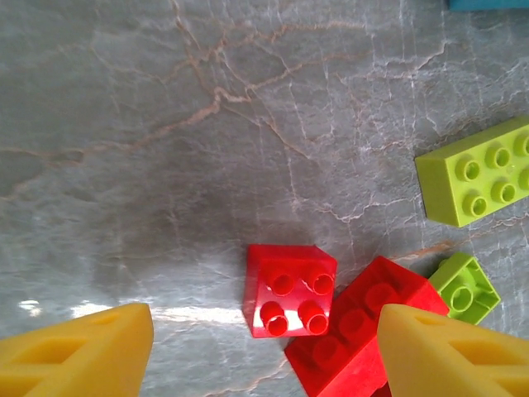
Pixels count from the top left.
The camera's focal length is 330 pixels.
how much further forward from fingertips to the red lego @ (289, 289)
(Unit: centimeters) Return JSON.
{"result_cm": 2.4}
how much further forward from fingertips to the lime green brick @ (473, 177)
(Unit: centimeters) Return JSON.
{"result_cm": 5.8}
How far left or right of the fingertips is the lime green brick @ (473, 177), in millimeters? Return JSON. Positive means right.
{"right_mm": 87}
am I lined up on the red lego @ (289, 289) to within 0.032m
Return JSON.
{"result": true}
